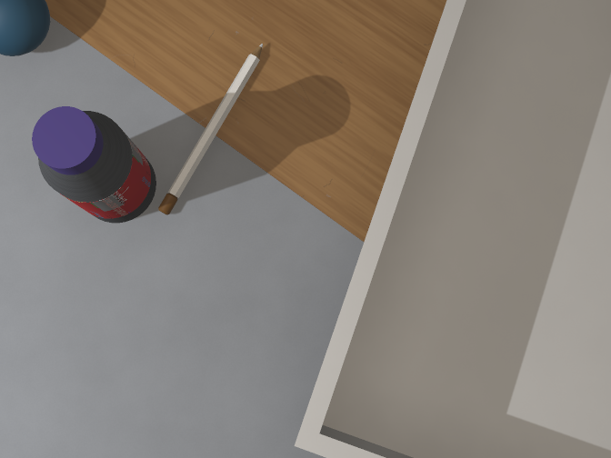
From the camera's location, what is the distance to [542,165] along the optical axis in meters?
0.48

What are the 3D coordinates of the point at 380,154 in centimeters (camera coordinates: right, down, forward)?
(4.3, -4.3, 49.1)

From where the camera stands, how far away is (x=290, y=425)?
1.534 feet

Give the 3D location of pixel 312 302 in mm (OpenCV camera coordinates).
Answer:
(4, 41, 479)

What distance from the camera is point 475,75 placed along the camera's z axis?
1.620 feet

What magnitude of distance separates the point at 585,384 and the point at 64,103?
13.32 inches

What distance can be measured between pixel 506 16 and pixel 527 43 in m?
0.02

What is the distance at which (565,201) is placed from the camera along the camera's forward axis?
480mm

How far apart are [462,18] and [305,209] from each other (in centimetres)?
14.6

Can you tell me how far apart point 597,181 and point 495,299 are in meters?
0.09

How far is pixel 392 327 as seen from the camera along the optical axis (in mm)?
471

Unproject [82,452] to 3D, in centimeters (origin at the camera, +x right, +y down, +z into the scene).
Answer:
(-12.3, 12.3, 46.8)

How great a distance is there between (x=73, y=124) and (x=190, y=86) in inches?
4.68

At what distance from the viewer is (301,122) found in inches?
19.51

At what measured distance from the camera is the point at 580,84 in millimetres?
491

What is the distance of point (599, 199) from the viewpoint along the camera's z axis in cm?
48.0

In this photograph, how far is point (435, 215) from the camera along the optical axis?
0.48 metres

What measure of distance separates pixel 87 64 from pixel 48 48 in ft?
0.09
